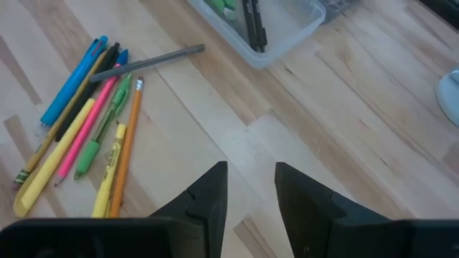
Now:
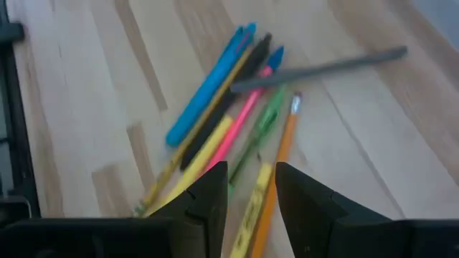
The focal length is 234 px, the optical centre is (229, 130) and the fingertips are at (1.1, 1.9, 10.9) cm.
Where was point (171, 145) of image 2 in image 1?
[46, 124]
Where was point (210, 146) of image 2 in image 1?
[79, 120]
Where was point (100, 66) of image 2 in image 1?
out of view
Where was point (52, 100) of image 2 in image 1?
out of view
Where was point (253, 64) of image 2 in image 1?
[107, 62]
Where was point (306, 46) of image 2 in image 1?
[144, 48]
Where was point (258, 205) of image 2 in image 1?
[118, 149]
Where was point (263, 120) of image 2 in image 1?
[116, 96]
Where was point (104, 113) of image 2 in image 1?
out of view
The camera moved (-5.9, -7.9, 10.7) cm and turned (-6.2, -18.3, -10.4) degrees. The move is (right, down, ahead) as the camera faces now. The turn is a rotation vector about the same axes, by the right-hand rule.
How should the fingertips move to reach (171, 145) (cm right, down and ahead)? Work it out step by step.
Same point in image 1: (46, 124)
Lens distortion: small
With the camera's turn undone = (46, 124) rotated by (6.2, 18.3, 10.4) degrees = (149, 80)
Disparity in y = 80 - 145 = -65 px
Pixels from centre = 80 - 130 = -50 px
Depth = (focal length * move down - pixels from centre * move ahead) / disparity = (234 * (-7.9) - (-50) * 10.7) / (-65) = (-1848.6 - (-535)) / (-65) = -1313.6 / (-65) = 20.2 cm
Right of the camera = (x - centre x) * depth / focal length = (171 - 229) * 20.2 / 234 = -5.0 cm
Down from the camera = (y - centre y) * depth / focal length = (145 - 130) * 20.2 / 234 = 1.3 cm
From the fingertips = (right, down, depth) - fingertips = (-5.0, 1.3, 20.2) - (1.1, 1.9, 10.9) = (-6.1, -0.6, 9.3) cm
Between the fingers? no
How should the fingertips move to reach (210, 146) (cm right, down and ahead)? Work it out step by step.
Same point in image 1: (79, 120)
Lens distortion: small
With the camera's turn undone = (79, 120) rotated by (6.2, 18.3, 10.4) degrees = (173, 80)
Disparity in y = 80 - 146 = -66 px
Pixels from centre = 80 - 130 = -50 px
Depth = (focal length * move down - pixels from centre * move ahead) / disparity = (234 * (-7.9) - (-50) * 10.7) / (-66) = (-1848.6 - (-535)) / (-66) = -1313.6 / (-66) = 19.9 cm
Right of the camera = (x - centre x) * depth / focal length = (210 - 229) * 19.9 / 234 = -1.6 cm
Down from the camera = (y - centre y) * depth / focal length = (146 - 130) * 19.9 / 234 = 1.4 cm
From the fingertips = (right, down, depth) - fingertips = (-1.6, 1.4, 19.9) - (1.1, 1.9, 10.9) = (-2.7, -0.5, 9.0) cm
Between the fingers? no
